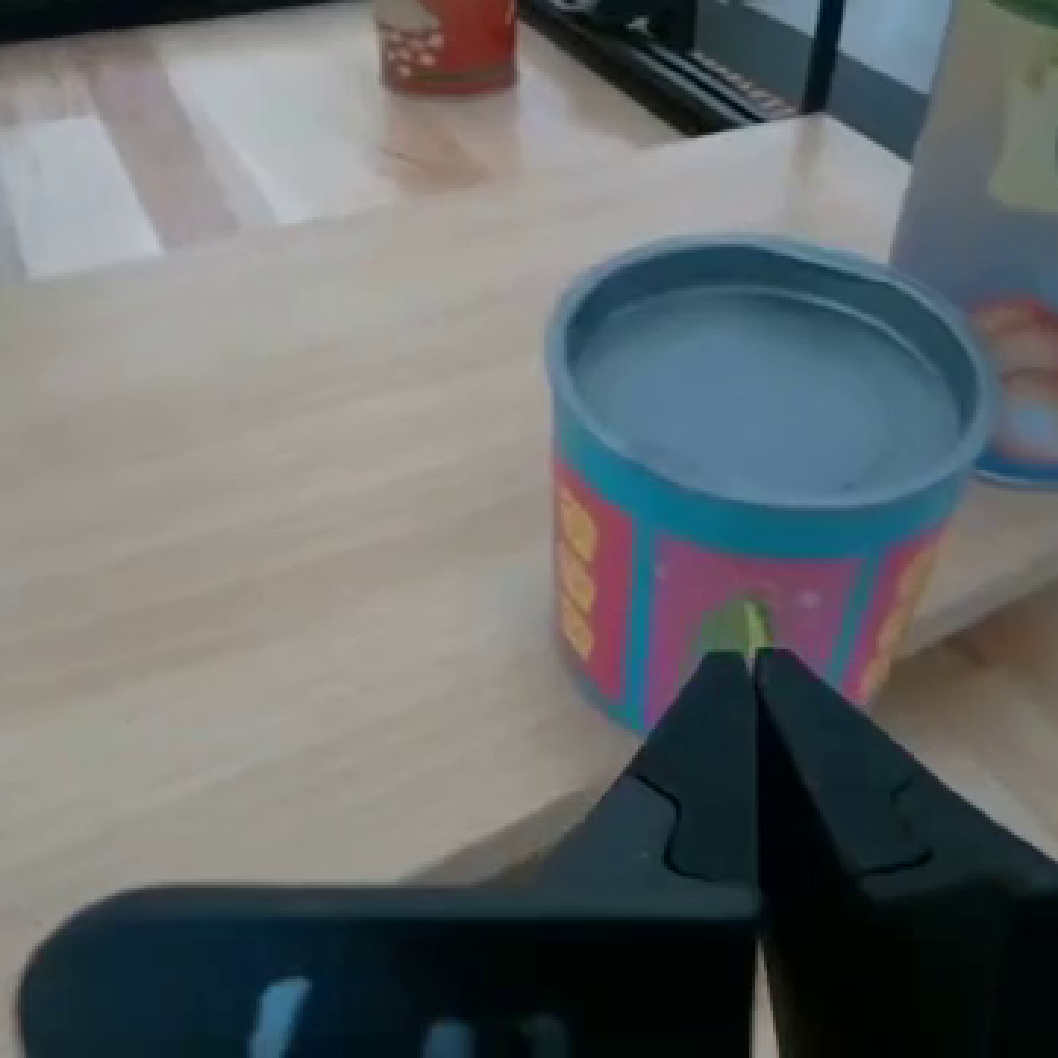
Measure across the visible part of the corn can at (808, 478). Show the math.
Real span ≈ 5.8 cm
Opposite edges: (554, 486), (971, 473)
Span in pixels = √((971 - 554)² + (486 - 473)²) = 417 px
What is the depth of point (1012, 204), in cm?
17.2
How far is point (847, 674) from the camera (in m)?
0.15
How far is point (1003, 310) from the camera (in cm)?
18.4
